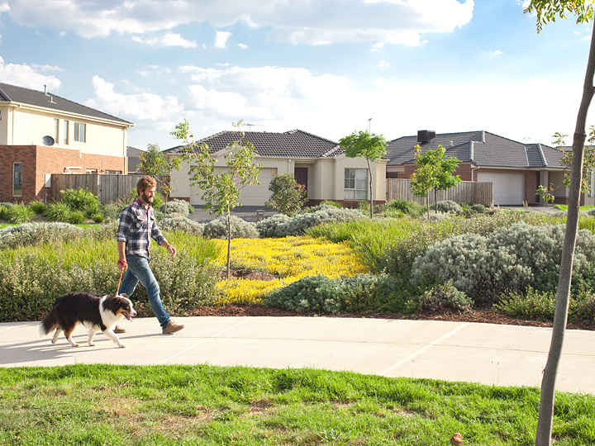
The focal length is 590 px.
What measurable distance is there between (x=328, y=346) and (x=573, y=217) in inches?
141

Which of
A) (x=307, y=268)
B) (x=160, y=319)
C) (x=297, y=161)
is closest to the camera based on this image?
(x=160, y=319)

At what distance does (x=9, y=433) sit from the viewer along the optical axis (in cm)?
401

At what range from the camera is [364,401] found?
4437mm

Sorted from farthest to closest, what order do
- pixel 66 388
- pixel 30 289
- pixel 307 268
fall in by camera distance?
pixel 307 268, pixel 30 289, pixel 66 388

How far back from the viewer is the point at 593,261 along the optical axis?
8268 mm

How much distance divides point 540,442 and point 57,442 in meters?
3.00

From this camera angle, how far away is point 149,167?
18.2 m

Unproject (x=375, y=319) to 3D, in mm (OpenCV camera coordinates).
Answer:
(983, 1211, 7374)

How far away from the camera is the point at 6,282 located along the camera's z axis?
818 centimetres

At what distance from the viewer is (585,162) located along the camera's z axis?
50.0ft

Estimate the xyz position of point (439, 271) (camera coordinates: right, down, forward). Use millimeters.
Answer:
(2049, 699, 8456)

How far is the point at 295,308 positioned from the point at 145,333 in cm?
207

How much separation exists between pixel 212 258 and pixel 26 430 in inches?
271

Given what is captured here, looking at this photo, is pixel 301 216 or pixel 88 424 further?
pixel 301 216

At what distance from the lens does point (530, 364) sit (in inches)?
207

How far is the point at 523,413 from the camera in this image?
410 cm

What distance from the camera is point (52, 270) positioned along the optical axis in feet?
28.0

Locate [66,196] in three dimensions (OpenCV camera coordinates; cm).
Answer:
(-1082, -122, 2772)

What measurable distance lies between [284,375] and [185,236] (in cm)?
779

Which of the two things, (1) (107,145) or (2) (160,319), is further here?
(1) (107,145)

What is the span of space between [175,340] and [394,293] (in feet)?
10.7
